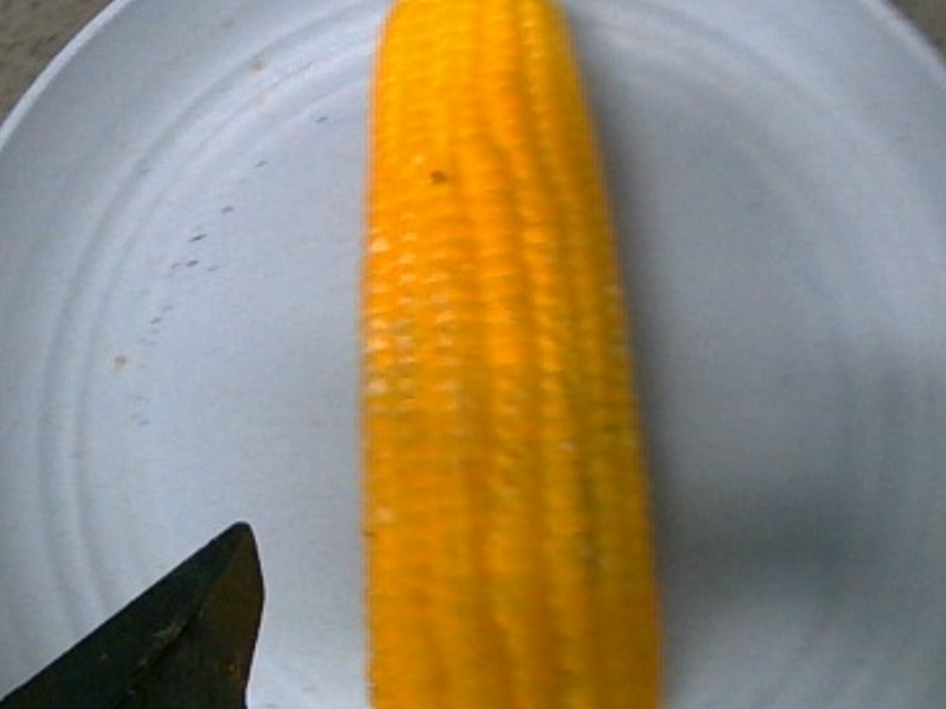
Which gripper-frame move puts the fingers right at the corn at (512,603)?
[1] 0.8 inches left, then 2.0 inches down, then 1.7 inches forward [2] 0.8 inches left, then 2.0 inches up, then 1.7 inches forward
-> 1
